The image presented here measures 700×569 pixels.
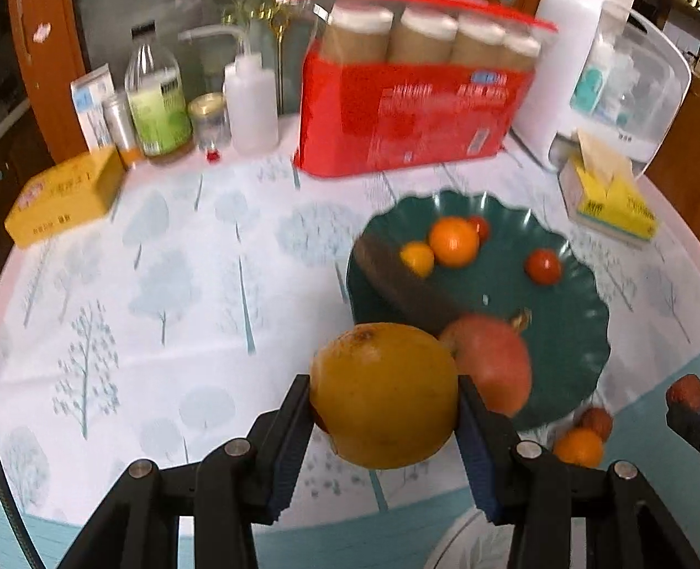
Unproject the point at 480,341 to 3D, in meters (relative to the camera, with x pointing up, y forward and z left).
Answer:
(-0.032, 0.180, -0.074)

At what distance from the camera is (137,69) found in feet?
0.94

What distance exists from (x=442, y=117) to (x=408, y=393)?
0.33m

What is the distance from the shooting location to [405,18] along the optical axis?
0.24 metres

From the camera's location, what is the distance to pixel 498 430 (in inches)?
3.17

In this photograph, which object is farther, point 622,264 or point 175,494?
point 622,264

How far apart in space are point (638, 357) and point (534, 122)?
34.9 centimetres

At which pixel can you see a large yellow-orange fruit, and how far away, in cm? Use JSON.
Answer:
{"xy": [383, 394], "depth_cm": 9.1}

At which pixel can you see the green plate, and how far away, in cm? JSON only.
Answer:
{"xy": [574, 311], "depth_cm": 26.9}

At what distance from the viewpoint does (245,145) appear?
39.1cm

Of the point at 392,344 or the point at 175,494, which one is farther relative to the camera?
the point at 392,344

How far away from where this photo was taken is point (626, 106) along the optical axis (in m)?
0.32

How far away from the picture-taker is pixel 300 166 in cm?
37.2

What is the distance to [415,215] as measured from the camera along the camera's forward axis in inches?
12.52

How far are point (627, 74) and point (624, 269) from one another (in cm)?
32.8

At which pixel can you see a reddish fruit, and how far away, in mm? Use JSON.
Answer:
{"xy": [597, 420], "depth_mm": 192}

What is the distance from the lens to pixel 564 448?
0.593ft

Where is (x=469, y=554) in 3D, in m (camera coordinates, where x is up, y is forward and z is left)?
(-0.180, 0.163, -0.076)

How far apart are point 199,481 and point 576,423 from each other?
0.893ft

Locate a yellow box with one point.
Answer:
[66, 198]

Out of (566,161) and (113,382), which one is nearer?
(113,382)
